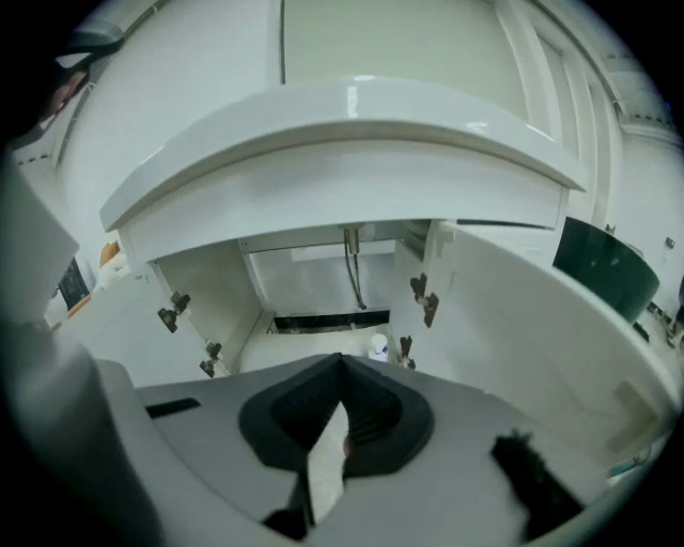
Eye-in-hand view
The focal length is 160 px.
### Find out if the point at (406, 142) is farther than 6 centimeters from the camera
yes

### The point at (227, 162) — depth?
Approximately 13.6 centimeters.

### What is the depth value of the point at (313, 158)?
It's 14.9 centimeters away.

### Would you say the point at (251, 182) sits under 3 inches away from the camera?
no

